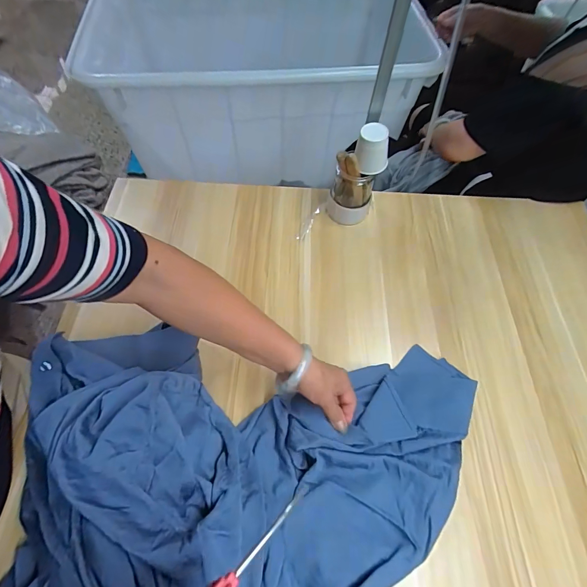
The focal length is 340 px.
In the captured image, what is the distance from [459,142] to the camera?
68.6 cm

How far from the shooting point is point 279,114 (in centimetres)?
94.3

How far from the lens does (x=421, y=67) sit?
88.3cm

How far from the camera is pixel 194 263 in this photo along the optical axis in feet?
1.22

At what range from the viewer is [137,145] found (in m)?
0.98

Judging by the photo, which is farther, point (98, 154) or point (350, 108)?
point (98, 154)

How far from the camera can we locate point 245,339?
398mm

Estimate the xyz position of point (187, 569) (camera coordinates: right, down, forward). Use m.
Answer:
(-0.104, 0.272, 0.335)

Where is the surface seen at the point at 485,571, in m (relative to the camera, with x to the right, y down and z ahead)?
(0.237, 0.343, 0.420)

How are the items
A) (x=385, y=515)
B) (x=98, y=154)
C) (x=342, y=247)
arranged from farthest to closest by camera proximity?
1. (x=98, y=154)
2. (x=342, y=247)
3. (x=385, y=515)

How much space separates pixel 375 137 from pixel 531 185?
0.41m

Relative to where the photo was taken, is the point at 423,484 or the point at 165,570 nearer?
the point at 165,570

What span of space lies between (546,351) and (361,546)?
0.47 metres

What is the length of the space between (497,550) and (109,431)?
1.640 feet

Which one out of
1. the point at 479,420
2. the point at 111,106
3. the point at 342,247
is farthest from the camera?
the point at 111,106

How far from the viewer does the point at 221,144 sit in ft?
3.38

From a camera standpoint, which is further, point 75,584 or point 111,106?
point 111,106

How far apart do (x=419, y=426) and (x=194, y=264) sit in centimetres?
37.9

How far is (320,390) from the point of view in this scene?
424 mm

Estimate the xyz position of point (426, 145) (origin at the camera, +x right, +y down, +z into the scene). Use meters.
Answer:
(0.264, -0.295, 0.677)

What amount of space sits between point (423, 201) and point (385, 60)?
0.29m

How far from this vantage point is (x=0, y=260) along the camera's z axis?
21.5 centimetres

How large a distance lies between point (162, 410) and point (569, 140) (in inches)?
31.81
